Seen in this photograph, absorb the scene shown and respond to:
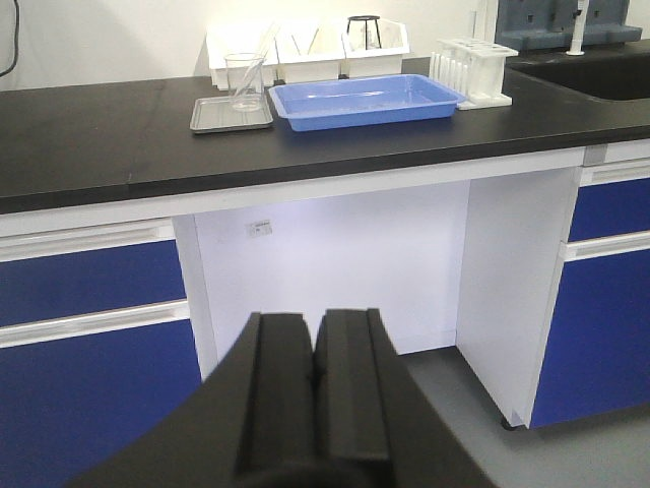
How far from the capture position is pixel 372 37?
4.147ft

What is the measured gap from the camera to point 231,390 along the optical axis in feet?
0.282

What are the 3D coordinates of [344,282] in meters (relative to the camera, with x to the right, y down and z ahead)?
(0.082, 0.151, 1.257)

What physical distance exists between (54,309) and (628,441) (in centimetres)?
120.5

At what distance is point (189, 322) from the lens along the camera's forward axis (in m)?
0.810

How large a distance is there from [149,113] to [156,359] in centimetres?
48.1

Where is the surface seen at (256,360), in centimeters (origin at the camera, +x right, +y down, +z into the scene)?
(-1.1, 2.7, 9.9)

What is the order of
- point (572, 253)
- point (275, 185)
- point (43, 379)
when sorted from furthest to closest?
1. point (572, 253)
2. point (43, 379)
3. point (275, 185)

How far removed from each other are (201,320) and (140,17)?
77.8 cm

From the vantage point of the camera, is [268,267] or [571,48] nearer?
[268,267]

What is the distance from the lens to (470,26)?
4.610 ft

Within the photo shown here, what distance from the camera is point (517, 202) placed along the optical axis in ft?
3.324

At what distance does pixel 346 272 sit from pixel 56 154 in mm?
705

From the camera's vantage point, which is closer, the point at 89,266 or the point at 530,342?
the point at 89,266

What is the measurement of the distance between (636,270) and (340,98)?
2.145 ft

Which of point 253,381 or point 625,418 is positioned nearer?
point 253,381

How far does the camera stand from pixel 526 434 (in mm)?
1152

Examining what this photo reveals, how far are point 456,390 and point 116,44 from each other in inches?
48.21

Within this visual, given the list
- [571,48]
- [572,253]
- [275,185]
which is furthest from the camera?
[571,48]

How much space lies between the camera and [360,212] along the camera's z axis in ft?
3.876

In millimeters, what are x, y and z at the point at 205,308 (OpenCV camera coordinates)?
(-232, 188, 1092)

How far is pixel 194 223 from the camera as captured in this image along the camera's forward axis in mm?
1106

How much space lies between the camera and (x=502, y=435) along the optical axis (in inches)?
45.40
